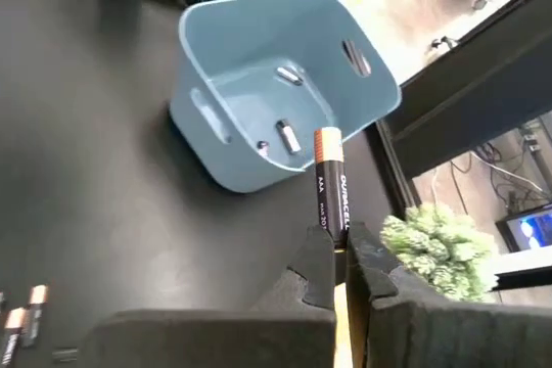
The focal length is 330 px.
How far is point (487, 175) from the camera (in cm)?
270.6
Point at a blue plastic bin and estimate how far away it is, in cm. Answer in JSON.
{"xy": [246, 37], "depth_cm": 42.3}
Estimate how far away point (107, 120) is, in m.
0.342
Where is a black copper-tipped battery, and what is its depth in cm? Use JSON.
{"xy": [328, 151], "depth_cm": 11.6}
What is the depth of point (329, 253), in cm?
8.4
